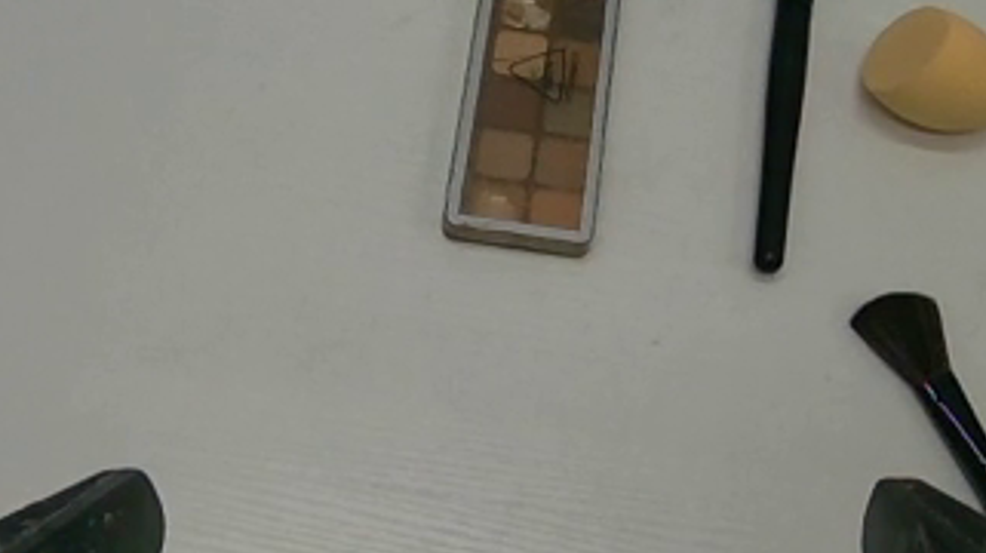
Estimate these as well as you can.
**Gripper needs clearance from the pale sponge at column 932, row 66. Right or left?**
left

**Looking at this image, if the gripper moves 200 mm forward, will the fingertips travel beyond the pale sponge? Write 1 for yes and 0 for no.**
0

